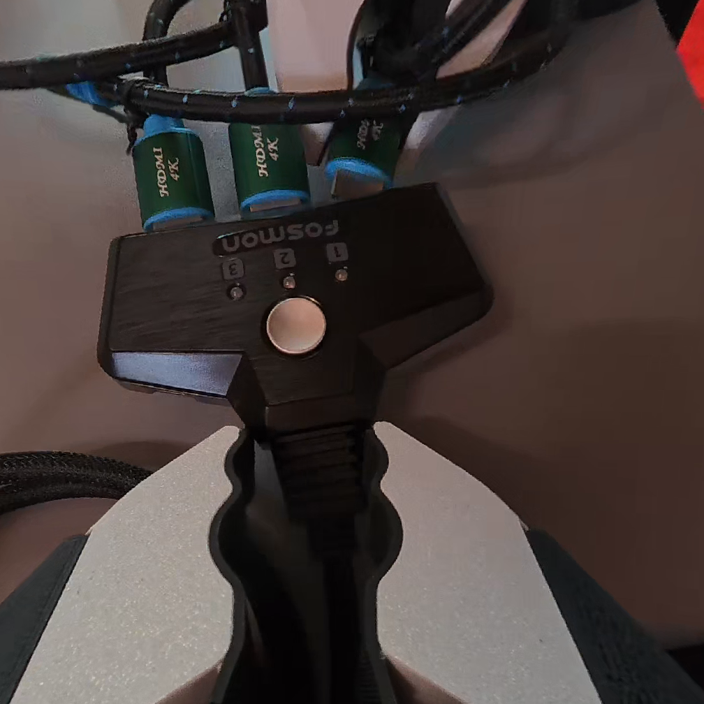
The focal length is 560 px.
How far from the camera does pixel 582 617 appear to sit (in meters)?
0.074

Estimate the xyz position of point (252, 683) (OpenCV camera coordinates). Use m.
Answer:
(-0.025, 0.083, 0.124)

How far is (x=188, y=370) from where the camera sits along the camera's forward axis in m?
0.138

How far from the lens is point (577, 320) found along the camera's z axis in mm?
188

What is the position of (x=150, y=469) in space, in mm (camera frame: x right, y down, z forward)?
(-59, 35, 157)

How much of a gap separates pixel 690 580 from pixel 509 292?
9.9cm

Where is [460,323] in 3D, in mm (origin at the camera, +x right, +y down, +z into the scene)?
(26, -5, 148)

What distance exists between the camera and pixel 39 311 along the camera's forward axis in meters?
0.185

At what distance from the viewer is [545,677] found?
6.4 cm

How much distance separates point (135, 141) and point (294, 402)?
9.0cm

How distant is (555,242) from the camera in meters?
0.204

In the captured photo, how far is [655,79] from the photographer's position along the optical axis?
24.5 cm

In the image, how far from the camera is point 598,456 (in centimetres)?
16.3

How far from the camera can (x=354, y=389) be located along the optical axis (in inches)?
5.30
